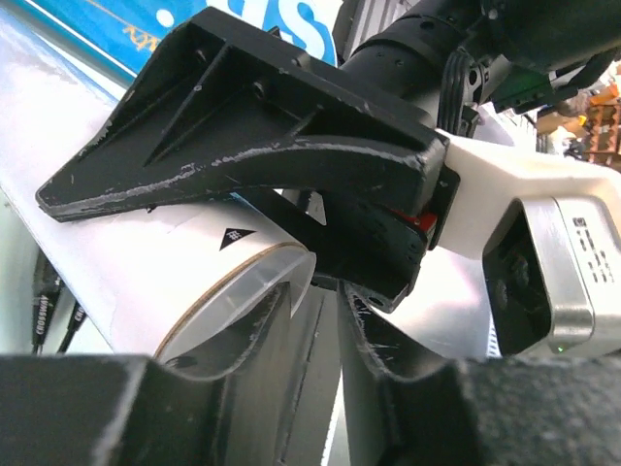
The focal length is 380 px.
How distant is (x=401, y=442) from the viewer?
5.6 centimetres

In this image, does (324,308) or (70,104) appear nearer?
(70,104)

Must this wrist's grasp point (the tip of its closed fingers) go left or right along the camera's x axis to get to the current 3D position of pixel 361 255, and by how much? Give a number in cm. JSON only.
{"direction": "right", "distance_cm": 2.4}

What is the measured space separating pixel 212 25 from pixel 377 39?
2.63 inches

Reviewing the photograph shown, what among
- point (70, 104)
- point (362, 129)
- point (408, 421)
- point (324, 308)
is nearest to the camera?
point (408, 421)

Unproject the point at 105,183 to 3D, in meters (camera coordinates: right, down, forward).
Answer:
(-0.065, -0.017, 0.118)

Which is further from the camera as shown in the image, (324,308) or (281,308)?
(324,308)

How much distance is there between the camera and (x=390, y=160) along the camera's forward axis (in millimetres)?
93

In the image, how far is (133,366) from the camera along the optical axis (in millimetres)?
34

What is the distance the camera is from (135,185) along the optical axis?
0.114 meters

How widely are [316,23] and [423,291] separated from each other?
0.438 meters

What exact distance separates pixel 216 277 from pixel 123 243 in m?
0.033

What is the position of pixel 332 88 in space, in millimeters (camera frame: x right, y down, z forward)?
(5, -40, 104)

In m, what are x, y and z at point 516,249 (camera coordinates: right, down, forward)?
(0.061, 0.004, 0.113)

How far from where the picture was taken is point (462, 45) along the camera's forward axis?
0.494ft

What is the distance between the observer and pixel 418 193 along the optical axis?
0.098 meters

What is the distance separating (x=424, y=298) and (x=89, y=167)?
0.571 metres

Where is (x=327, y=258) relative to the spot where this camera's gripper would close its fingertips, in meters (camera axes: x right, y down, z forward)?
(0.008, -0.007, 0.028)

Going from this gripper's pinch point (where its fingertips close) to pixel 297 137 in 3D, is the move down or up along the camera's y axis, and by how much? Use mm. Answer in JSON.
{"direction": "up", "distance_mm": 44}

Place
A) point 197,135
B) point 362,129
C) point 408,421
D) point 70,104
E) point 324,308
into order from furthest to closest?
point 324,308
point 70,104
point 197,135
point 362,129
point 408,421

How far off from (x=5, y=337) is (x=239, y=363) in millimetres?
347

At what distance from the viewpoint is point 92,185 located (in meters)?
0.118

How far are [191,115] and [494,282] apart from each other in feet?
0.378

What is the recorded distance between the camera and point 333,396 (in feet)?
1.645

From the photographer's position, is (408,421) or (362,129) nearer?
(408,421)

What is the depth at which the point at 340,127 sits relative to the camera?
108mm

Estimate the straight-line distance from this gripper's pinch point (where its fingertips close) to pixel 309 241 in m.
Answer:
0.036
